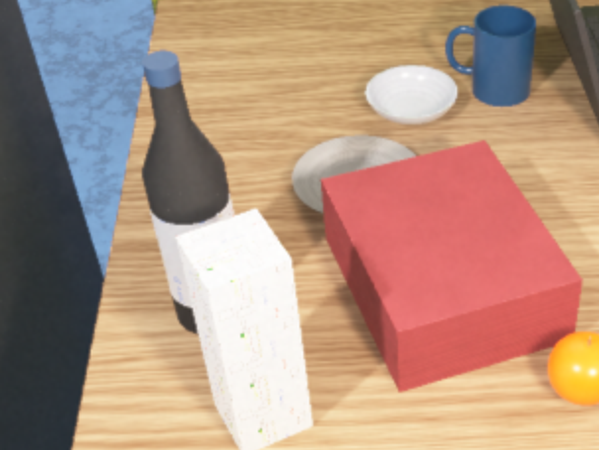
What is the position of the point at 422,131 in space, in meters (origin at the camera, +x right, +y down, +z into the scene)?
(0.156, -0.117, 1.330)

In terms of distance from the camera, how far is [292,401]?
961 mm

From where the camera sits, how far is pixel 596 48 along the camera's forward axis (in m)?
1.42

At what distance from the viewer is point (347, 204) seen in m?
1.10

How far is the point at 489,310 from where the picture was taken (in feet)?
3.21

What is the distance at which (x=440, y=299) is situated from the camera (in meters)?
0.98

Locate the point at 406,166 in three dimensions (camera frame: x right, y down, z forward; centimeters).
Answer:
(11.6, -6.2, 113.8)

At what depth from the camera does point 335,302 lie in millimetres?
1117

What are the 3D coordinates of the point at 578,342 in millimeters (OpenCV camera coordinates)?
(260, 108, 959)

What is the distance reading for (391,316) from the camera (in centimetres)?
97.3

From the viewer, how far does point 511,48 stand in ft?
4.26

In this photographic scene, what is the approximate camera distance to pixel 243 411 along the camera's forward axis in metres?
0.94
